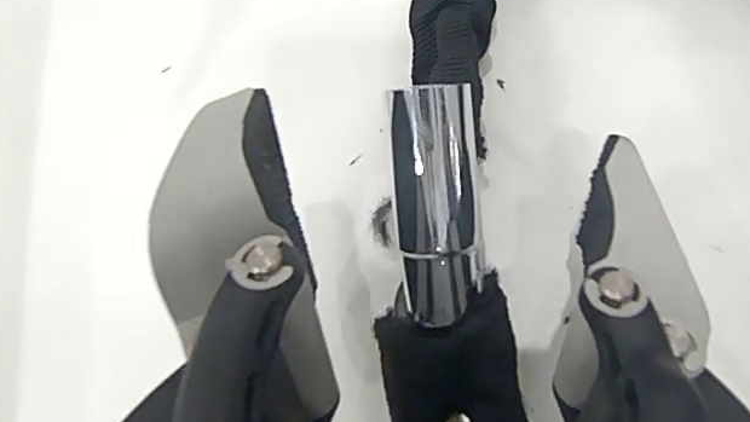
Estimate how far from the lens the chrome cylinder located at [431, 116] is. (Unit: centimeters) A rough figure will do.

Roughly 12 centimetres

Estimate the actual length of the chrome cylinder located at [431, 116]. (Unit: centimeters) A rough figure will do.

Roughly 5 centimetres

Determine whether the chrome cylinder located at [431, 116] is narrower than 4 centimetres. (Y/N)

Y

